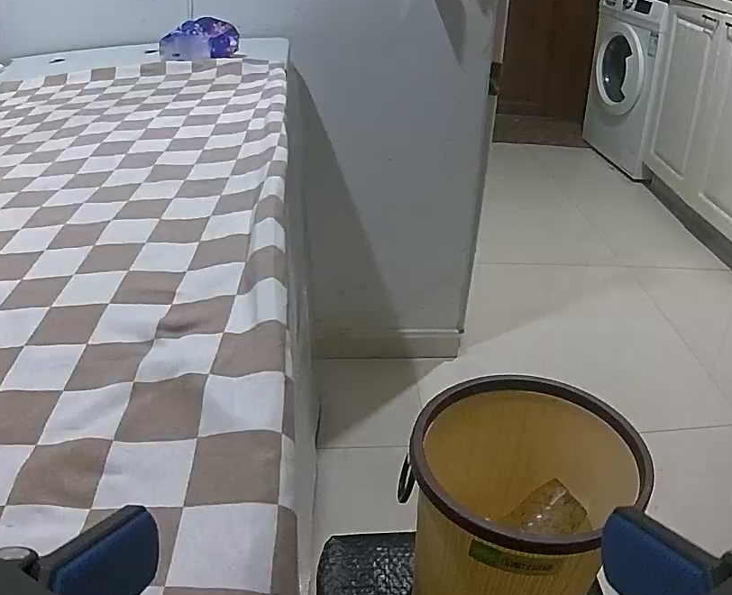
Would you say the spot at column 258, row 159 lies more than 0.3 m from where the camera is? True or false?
true
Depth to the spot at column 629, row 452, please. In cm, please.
around 65.2 cm
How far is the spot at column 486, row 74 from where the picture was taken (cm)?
around 128.2 cm
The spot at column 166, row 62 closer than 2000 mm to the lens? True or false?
true
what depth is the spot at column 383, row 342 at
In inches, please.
around 62.6 in
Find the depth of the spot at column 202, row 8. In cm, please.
around 117.2 cm
